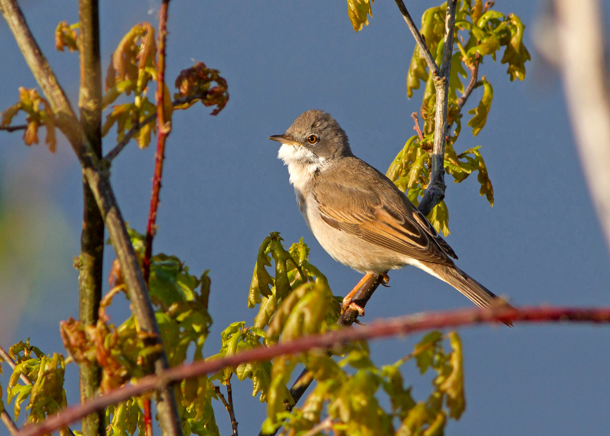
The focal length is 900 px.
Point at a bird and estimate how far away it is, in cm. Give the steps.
Pixel: (364, 210)
Edge pixels: (274, 135), (488, 307)
Apparent size = sqrt((488 - 274)^2 + (307 - 135)^2) = 275 px
Real size: about 12.2 cm
Distance = focal length * real size / apparent size = 900 * 12.2 / 275 = 39.9 cm
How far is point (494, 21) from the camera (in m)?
0.326
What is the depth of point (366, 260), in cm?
39.3
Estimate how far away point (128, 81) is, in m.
0.209
